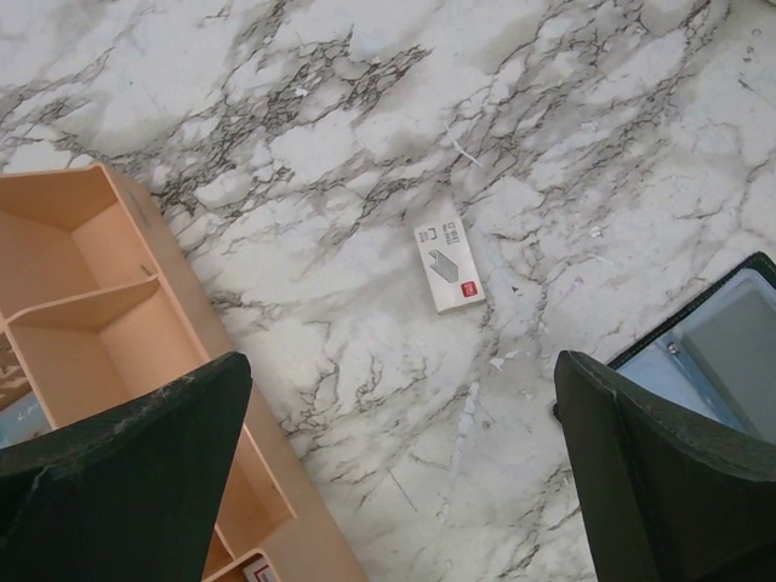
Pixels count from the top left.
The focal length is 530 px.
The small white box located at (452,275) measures 1.1 in across.
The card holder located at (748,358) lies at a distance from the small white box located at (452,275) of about 6.8 in.
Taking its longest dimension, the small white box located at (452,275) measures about 2.1 in.
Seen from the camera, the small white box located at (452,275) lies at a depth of 12.3 in.
